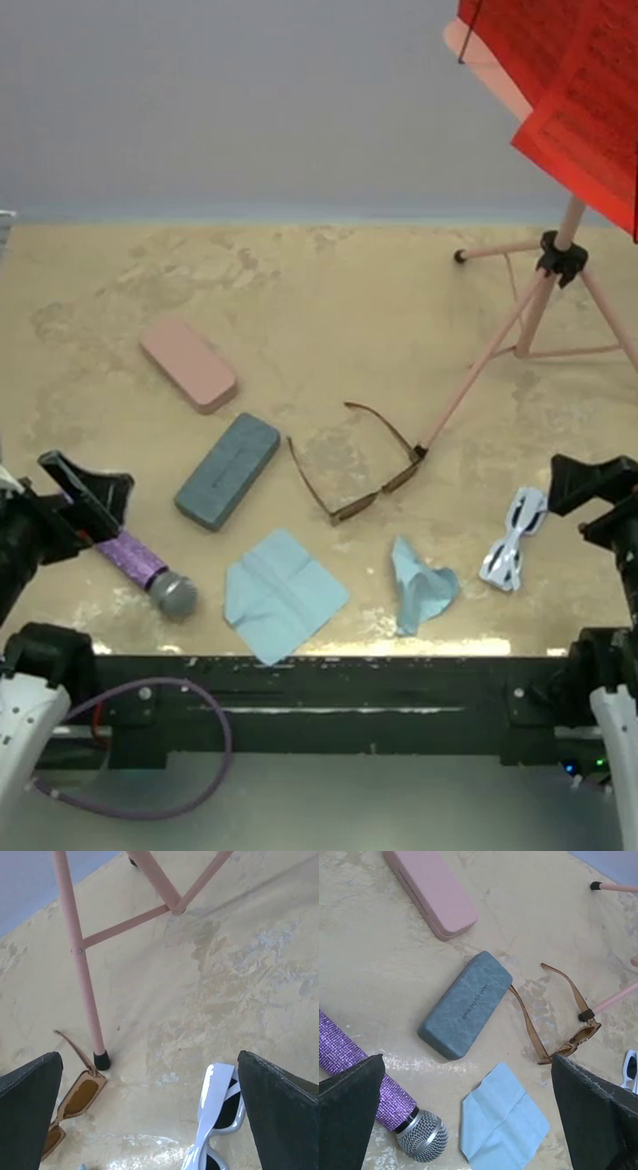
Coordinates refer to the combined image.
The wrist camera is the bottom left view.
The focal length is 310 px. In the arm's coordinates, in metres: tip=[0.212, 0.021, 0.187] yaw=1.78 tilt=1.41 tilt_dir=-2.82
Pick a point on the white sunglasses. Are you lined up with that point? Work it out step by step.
White sunglasses: pixel (212, 1131)
Where the gripper would land, going straight down: (257, 1139)
Offset right in the picture ≈ -0.037 m
Offset up in the picture ≈ 0.010 m
Picture right, in the arm's axes = (cos(yaw), sin(yaw)) = (cos(1.78), sin(1.78)) = (-0.208, 0.978)
Picture up, in the arm's axes = (-sin(yaw), cos(yaw)) = (-0.978, -0.208)
Move = offset right × picture right + offset up × picture up = -0.037 × (-0.208, 0.978) + 0.010 × (-0.978, -0.208) = (-0.002, -0.038) m
New position = tip + move = (0.212, 0.021) + (-0.002, -0.038) = (0.210, -0.017) m
Distance to move = √((-0.002)² + (-0.038)²) = 0.038 m
Lined up (within 0.02 m)? 0.038 ≥ 0.02, so no
